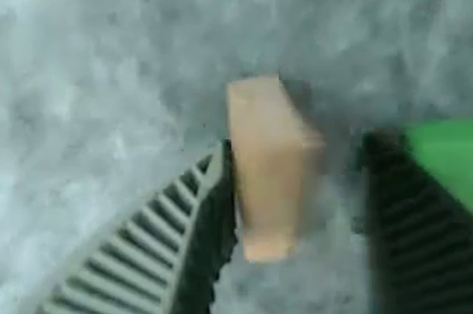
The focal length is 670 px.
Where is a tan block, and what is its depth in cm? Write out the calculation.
Location: (270, 169)
Opposite edges: (269, 74), (289, 253)
Apparent span = √((289 − 269)² + (253 − 74)²) = 180 px
Actual span ≈ 2.9 cm
Depth = focal length × actual span ÷ apparent span = 670 × 2.9 ÷ 180 = 10.8 cm
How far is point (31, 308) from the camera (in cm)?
8.4
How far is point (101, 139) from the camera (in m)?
0.110
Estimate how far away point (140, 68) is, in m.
0.106
